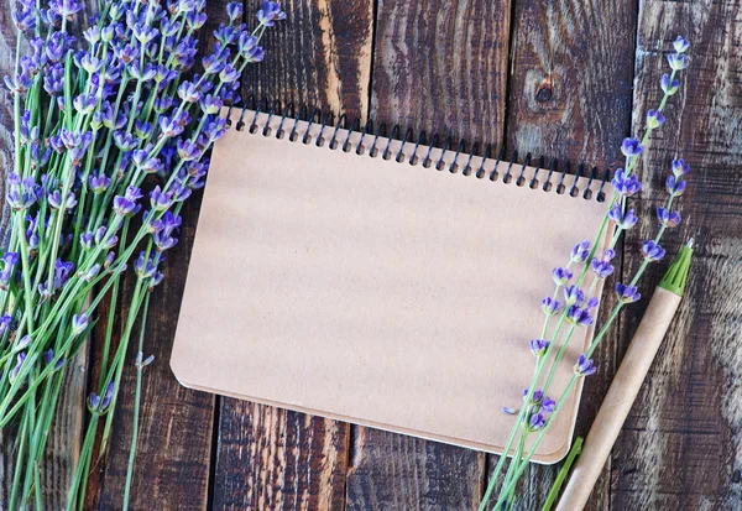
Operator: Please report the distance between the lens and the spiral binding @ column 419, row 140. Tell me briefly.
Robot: Roughly 21.6 inches.
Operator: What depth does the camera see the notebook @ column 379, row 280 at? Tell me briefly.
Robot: It's roughly 21.5 inches from the lens.
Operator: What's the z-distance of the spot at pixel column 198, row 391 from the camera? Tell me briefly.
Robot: About 21.7 inches.
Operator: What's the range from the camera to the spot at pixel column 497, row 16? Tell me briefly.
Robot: Close to 21.8 inches.
